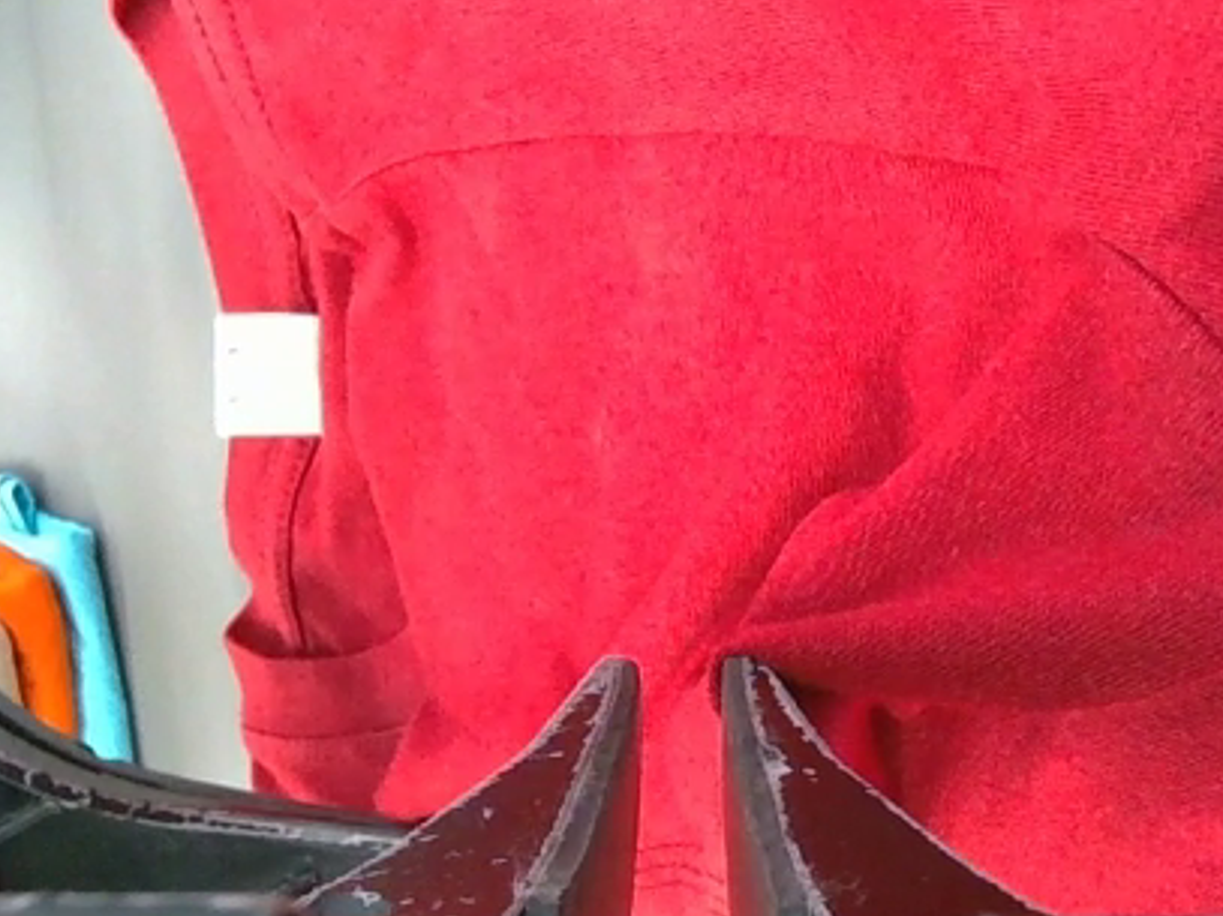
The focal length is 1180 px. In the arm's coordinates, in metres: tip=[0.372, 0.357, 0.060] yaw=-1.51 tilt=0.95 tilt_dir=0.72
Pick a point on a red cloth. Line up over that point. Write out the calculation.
Red cloth: at (1032, 268)
Spot straight below the gripper: (799, 639)
Gap right in the picture ≈ 0.029 m
Gap up in the picture ≈ 0.051 m
Picture right, in the arm's axes = (cos(yaw), sin(yaw)) = (cos(-1.51), sin(-1.51)) = (0.061, -0.998)
Picture up, in the arm's axes = (-sin(yaw), cos(yaw)) = (0.998, 0.061)
Move = gap right × picture right + gap up × picture up = 0.029 × (0.061, -0.998) + 0.051 × (0.998, 0.061) = (0.053, -0.026) m
Goal = tip + move = (0.372, 0.357) + (0.053, -0.026) = (0.425, 0.331) m
Length of the move = √(0.053² + (-0.026)²) = 0.059 m
Lined up already (within 0.02 m)? 0.059 ≥ 0.02, so no
